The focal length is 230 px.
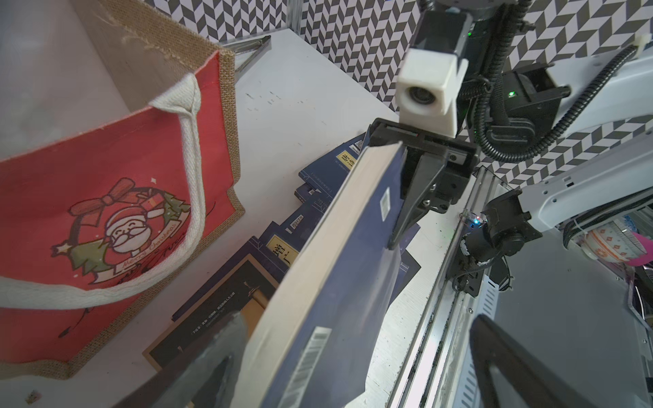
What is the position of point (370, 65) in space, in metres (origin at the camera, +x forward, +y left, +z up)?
(0.704, -0.095, 0.422)

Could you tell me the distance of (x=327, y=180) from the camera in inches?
17.54

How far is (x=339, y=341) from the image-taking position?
142mm

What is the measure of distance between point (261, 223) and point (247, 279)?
113 millimetres

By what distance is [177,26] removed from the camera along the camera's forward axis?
0.613 feet

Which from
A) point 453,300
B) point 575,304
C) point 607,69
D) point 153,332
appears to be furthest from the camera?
point 575,304

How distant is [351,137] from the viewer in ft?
1.95

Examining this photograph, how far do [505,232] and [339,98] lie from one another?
529 millimetres

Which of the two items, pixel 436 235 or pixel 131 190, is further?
pixel 436 235

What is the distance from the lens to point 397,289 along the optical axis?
16.42 inches

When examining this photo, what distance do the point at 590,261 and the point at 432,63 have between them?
32.29 inches

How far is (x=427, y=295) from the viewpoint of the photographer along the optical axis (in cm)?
43.7

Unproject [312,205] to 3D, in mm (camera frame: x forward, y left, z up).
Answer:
(412, 48, 10)

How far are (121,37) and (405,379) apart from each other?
20.36 inches

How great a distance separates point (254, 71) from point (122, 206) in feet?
1.80

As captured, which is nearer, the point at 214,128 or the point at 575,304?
the point at 214,128

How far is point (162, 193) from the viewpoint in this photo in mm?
214

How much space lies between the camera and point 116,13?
0.20 m

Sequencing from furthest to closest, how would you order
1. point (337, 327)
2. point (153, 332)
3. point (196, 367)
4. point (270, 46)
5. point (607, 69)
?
point (270, 46) > point (153, 332) > point (607, 69) > point (337, 327) > point (196, 367)

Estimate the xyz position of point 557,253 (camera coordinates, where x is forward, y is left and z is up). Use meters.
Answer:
(0.599, -0.573, -0.103)

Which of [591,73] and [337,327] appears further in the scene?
[591,73]

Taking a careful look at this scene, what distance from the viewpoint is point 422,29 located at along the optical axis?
0.15m

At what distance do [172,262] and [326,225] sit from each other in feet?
0.63
